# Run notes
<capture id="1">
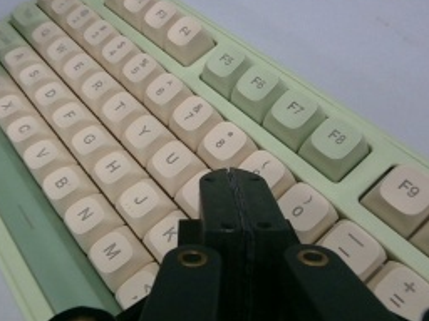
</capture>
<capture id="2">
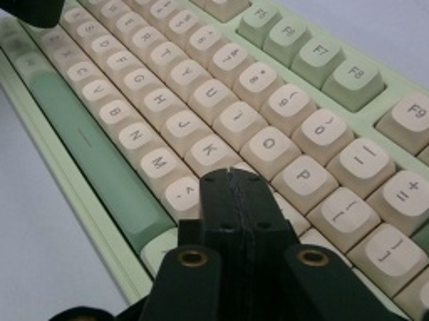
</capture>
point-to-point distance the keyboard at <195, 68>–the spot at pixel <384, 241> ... 10.9 centimeters.
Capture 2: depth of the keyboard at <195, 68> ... 17.3 centimeters.
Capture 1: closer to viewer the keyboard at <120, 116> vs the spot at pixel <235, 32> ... The keyboard at <120, 116>.
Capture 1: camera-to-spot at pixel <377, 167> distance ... 13.0 centimeters.
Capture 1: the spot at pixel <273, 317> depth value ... 7.6 centimeters.
